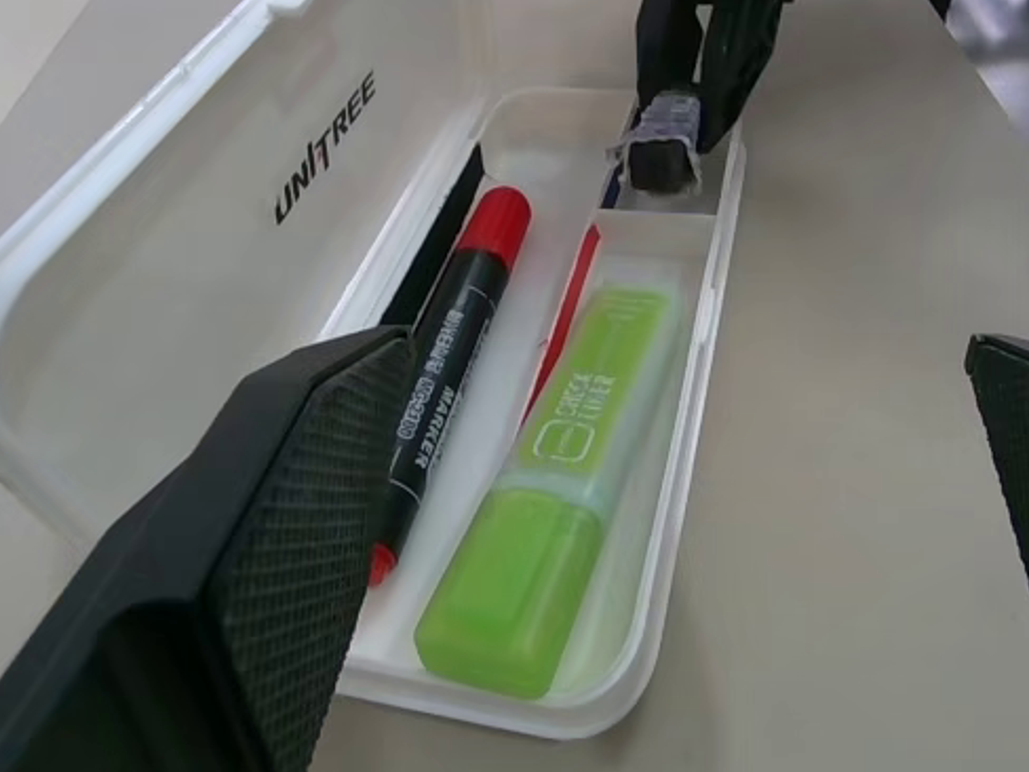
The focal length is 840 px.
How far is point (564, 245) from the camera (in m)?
0.253
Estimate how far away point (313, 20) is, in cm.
17.4
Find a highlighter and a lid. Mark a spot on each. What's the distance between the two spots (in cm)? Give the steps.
Highlighter: at (498, 621), depth ~ 14.9 cm
Lid: at (245, 220), depth ~ 16.9 cm
Gap across the image ~ 9.2 cm
Depth gap = 16.9 - 14.9 = 2.0 cm
Straight-line distance = sqrt(gap across the image**2 + depth gap**2) = sqrt(9.2**2 + 2.0**2) = 9.4 cm
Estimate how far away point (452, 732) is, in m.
0.166
